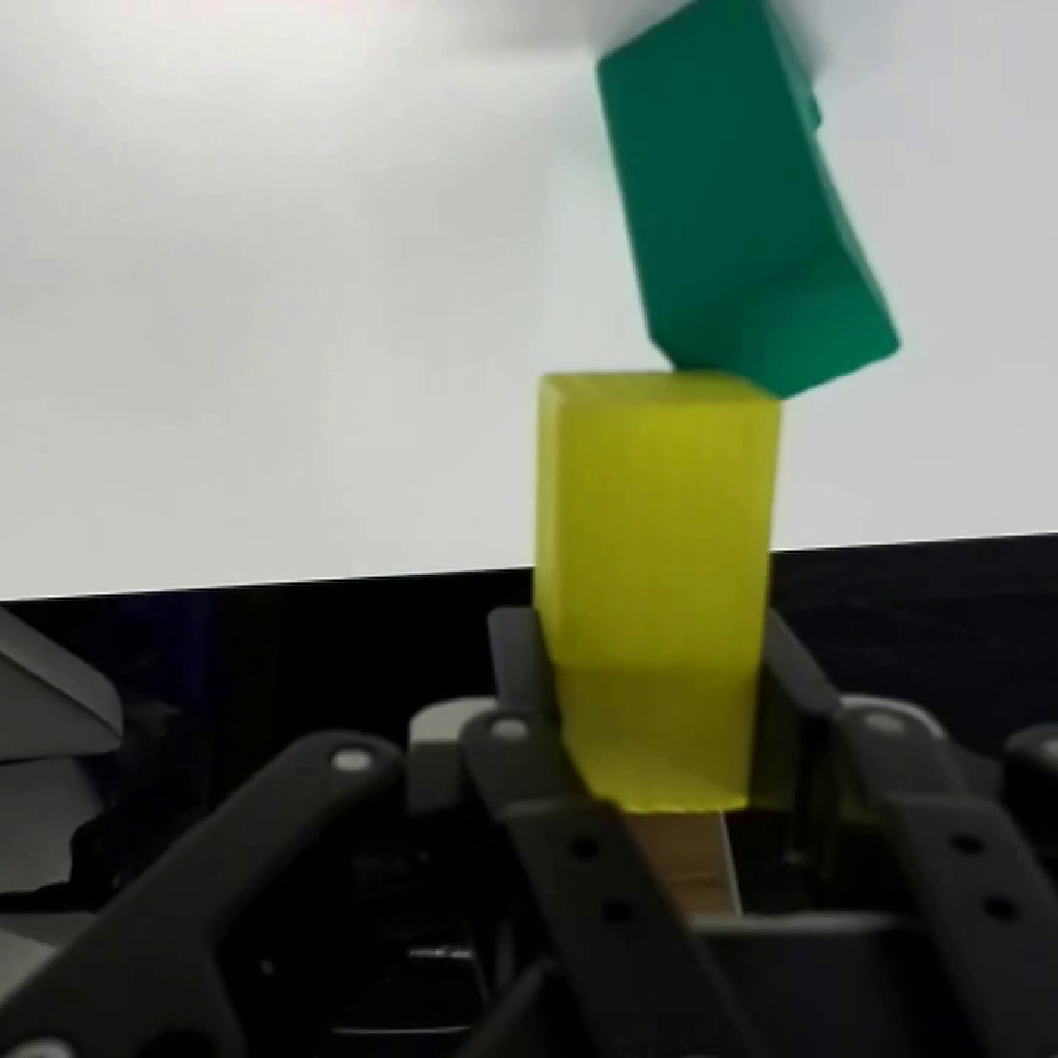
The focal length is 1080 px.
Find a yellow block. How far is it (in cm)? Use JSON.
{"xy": [666, 559], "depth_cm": 14.4}
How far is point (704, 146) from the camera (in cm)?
16.6
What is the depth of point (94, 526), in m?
0.310
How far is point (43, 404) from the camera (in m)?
0.262
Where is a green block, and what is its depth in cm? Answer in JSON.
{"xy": [714, 191], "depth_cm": 16.2}
